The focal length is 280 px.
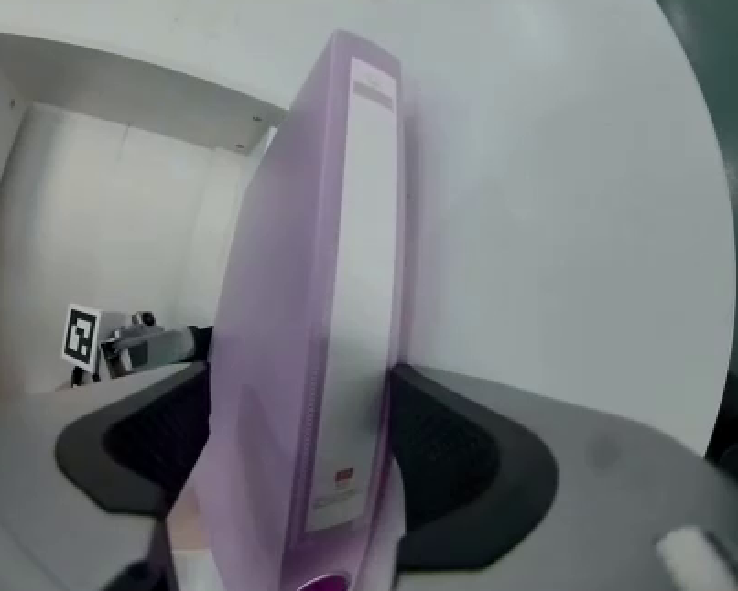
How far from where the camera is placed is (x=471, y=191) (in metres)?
0.10

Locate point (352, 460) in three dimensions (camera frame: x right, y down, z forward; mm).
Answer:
(-3, 53, 86)

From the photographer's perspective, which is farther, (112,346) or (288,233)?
(112,346)

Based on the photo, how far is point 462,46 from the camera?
10.0 centimetres

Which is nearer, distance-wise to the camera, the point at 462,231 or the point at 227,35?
the point at 462,231

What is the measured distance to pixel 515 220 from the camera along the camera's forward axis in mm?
85

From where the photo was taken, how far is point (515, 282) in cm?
8.4

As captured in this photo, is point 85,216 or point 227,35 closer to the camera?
point 85,216

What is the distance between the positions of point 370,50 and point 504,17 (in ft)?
0.21

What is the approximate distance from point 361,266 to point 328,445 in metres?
0.06

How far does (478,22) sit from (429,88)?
0.04 meters

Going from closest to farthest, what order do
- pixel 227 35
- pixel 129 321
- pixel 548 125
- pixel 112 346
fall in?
pixel 548 125 < pixel 112 346 < pixel 129 321 < pixel 227 35

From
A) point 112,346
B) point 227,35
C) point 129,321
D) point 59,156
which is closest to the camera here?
point 112,346

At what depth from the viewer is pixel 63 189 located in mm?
292

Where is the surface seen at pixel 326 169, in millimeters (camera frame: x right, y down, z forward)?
(-13, -41, 83)

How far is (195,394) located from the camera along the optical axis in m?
0.08

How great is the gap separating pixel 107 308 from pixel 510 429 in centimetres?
62.7

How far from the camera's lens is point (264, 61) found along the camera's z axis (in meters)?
0.45

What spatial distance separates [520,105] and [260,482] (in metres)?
0.17

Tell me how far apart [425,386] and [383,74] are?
0.11 meters

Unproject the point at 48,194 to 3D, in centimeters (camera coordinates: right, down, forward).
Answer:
(-59.2, -15.7, 27.5)

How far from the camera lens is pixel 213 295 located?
49.4 cm

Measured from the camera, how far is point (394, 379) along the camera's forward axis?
0.299ft
